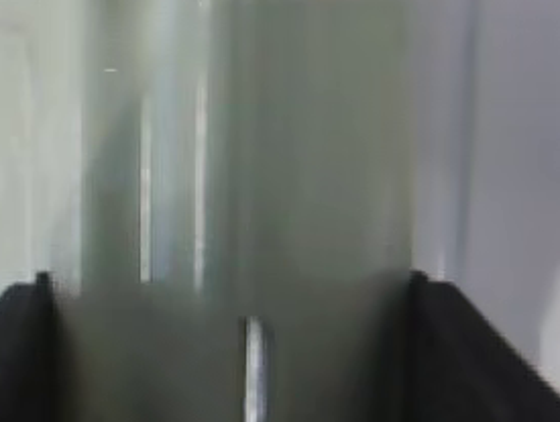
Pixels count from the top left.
Query: What distance is there between the spot at pixel column 155, row 319 and the lunch box located at column 170, row 90?
Result: That's roughly 2.1 cm.
Query: What distance is there between the spot at pixel column 186, row 145 and the spot at pixel column 19, row 78?
Result: That's roughly 3.3 cm.
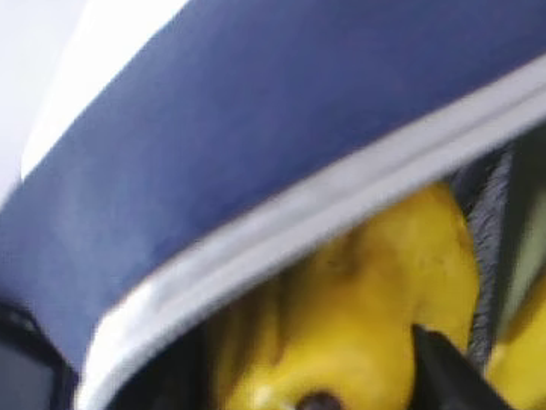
Query: What distance is there between the pear located at column 319, row 298 and the bag located at column 425, row 24?
Result: That's roughly 3.8 cm.
Query: What distance is there between the spot at pixel column 253, row 91 and the spot at pixel column 80, row 230?
Result: That's roughly 3.5 cm.
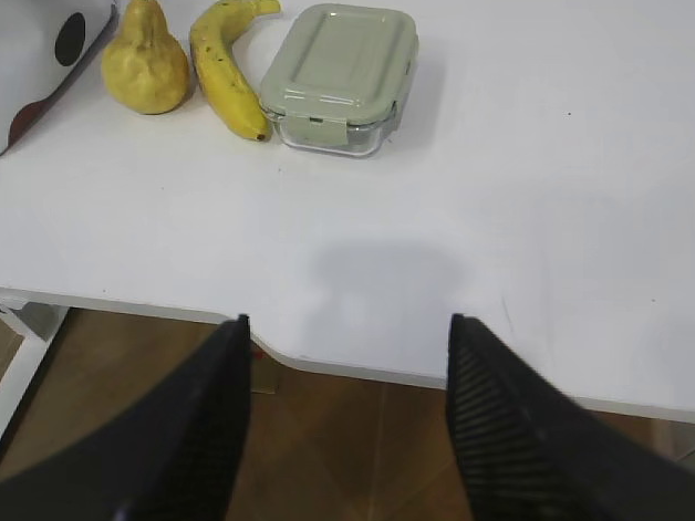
Query: What distance is there between the spot at pixel column 465, row 240 and the spot at pixel column 92, row 344?
Result: That's roughly 118.9 cm.
Query: What distance is there between the pear located at column 145, row 62 and the spot at pixel column 453, row 388?
Result: That's roughly 40.7 cm.
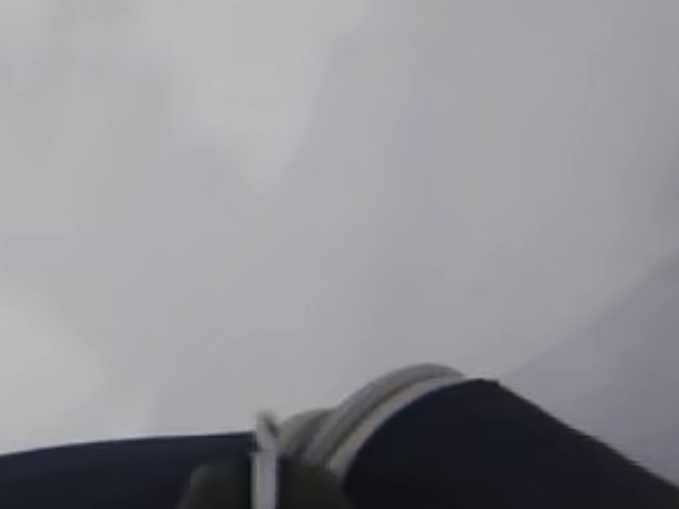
Query: What distance is there between the spot at pixel column 138, row 10 and the spot at pixel column 331, row 184?
Result: That's roughly 12.4 cm.
Query: What distance is there between the spot at pixel column 88, row 179 and the spot at pixel column 120, row 299?
Result: That's roughly 5.4 cm.
